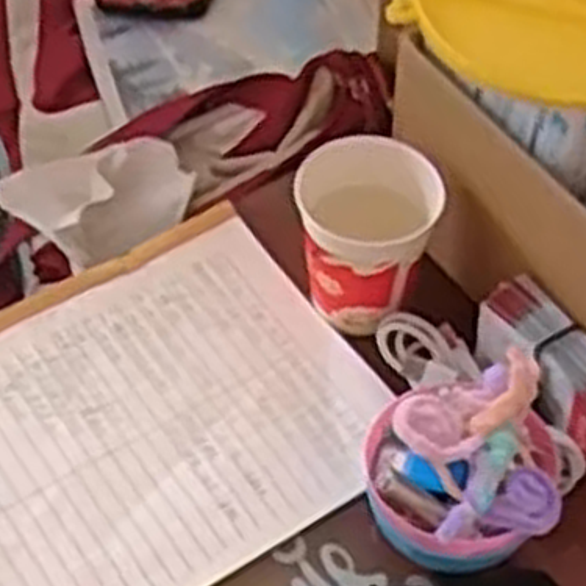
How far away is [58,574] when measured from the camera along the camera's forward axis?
1.868ft

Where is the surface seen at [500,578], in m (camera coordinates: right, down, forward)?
(0.097, 0.133, 0.566)

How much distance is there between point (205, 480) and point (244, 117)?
0.270 meters

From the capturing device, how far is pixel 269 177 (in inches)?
28.73

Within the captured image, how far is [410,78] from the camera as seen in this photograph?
62.8 centimetres

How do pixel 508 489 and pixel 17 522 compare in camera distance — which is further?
pixel 17 522

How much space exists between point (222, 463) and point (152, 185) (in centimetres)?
22.8

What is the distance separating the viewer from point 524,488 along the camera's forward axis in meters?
0.528

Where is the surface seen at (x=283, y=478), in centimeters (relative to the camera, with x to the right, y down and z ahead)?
(-0.5, 9.1, 60.3)

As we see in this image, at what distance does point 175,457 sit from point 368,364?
0.376 ft

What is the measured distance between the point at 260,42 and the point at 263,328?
0.228 metres

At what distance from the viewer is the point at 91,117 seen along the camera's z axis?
818 mm

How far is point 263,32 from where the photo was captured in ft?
2.680

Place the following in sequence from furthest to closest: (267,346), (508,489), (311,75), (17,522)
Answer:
(311,75), (267,346), (17,522), (508,489)

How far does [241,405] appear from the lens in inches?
24.87

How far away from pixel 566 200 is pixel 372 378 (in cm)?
13.9

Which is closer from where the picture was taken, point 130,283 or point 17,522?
point 17,522

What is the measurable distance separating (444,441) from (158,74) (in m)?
0.379

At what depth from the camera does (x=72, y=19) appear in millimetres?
862

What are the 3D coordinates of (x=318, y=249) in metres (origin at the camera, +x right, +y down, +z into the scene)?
(0.013, -0.021, 0.618)

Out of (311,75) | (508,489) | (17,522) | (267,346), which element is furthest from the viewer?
(311,75)

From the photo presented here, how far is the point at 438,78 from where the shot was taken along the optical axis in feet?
2.026

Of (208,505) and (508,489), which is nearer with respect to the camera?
(508,489)
